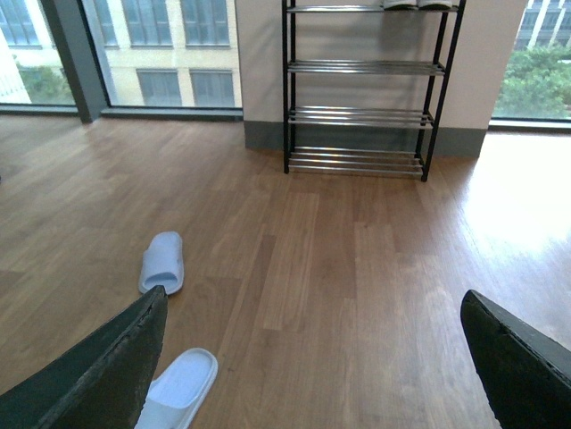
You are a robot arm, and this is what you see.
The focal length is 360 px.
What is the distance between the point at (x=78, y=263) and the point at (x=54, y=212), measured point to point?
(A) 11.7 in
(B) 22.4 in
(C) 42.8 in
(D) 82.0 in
(A) 11.7 in
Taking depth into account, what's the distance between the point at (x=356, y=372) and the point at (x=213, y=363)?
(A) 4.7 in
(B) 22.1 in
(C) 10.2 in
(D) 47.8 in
(C) 10.2 in
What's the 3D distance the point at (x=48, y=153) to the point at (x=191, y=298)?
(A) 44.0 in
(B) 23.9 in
(A) 44.0 in
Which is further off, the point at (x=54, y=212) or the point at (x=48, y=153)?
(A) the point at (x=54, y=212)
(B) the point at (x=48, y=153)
(B) the point at (x=48, y=153)
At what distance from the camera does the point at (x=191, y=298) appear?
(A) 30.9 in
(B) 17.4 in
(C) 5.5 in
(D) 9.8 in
(A) 30.9 in
